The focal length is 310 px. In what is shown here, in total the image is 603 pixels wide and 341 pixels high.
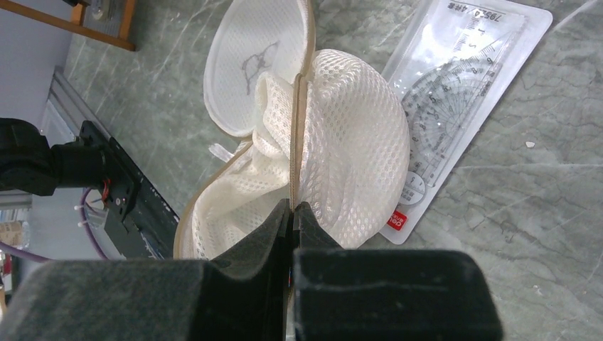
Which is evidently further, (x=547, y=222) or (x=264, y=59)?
(x=264, y=59)

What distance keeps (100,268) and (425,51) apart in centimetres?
23.6

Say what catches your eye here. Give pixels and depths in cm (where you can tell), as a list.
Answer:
- clear ruler pack [458, 93]
- squiggle [254, 58]: 30.2 cm

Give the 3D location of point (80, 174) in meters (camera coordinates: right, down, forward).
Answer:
(-0.318, 0.008, 0.429)

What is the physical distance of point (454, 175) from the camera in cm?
20.9

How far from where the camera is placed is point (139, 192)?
16.78 inches

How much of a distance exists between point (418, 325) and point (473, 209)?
7.88 inches

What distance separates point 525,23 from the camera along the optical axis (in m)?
0.188

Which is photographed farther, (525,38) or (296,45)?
(296,45)

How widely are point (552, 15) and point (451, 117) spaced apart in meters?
0.079

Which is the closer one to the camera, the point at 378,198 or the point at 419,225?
the point at 378,198

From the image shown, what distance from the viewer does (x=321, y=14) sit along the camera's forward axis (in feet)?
0.889

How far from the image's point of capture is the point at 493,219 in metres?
0.196

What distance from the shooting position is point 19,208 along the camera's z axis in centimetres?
65.8

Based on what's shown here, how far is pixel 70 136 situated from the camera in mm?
555

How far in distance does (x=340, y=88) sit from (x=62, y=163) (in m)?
0.422

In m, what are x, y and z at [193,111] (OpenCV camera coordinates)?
(-0.135, -0.069, 0.367)

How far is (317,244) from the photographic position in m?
0.090
